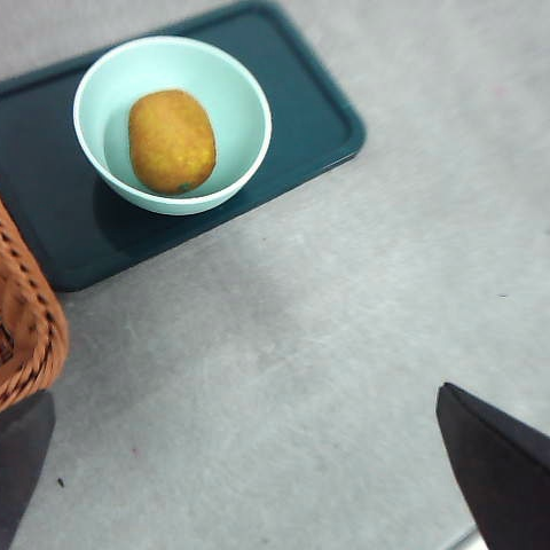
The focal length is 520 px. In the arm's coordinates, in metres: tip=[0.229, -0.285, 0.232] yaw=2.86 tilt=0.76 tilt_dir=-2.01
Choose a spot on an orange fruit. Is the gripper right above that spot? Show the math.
Orange fruit: at (172, 140)
Spot straight below the gripper: (201, 456)
Gap right in the image ≈ -0.026 m
Gap up in the image ≈ 0.187 m
Image right, in the arm's axes = (cos(yaw), sin(yaw)) = (cos(2.86), sin(2.86)) = (-0.961, 0.278)
Image up, in the arm's axes = (-sin(yaw), cos(yaw)) = (-0.278, -0.961)
Move = gap right × image right + gap up × image up = -0.026 × (-0.961, 0.278) + 0.187 × (-0.278, -0.961) = (-0.027, -0.187) m
New position = tip + move = (0.229, -0.285) + (-0.027, -0.187) = (0.202, -0.472) m
Distance to move = √((-0.027)² + (-0.187)²) = 0.189 m
Lined up (within 0.02 m)? 0.189 ≥ 0.02, so no
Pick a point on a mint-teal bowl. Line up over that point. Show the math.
Mint-teal bowl: at (240, 80)
Spot straight below the gripper: (201, 456)
Gap right in the image ≈ 0.017 m
Gap up in the image ≈ 0.237 m
Image right, in the arm's axes = (cos(yaw), sin(yaw)) = (cos(2.86), sin(2.86)) = (-0.961, 0.278)
Image up, in the arm's axes = (-sin(yaw), cos(yaw)) = (-0.278, -0.961)
Move = gap right × image right + gap up × image up = 0.017 × (-0.961, 0.278) + 0.237 × (-0.278, -0.961) = (-0.082, -0.223) m
New position = tip + move = (0.229, -0.285) + (-0.082, -0.223) = (0.147, -0.508) m
Distance to move = √((-0.082)² + (-0.223)²) = 0.238 m
Already lined up (within 0.02 m)? 0.238 ≥ 0.02, so no
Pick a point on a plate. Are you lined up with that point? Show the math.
Plate: at (320, 109)
Spot straight below the gripper: (201, 456)
Gap right in the image ≈ 0.087 m
Gap up in the image ≈ 0.258 m
Image right, in the arm's axes = (cos(yaw), sin(yaw)) = (cos(2.86), sin(2.86)) = (-0.961, 0.278)
Image up, in the arm's axes = (-sin(yaw), cos(yaw)) = (-0.278, -0.961)
Move = gap right × image right + gap up × image up = 0.087 × (-0.961, 0.278) + 0.258 × (-0.278, -0.961) = (-0.155, -0.224) m
New position = tip + move = (0.229, -0.285) + (-0.155, -0.224) = (0.074, -0.509) m
Distance to move = √((-0.155)² + (-0.224)²) = 0.272 m
Lined up (within 0.02 m)? 0.272 ≥ 0.02, so no
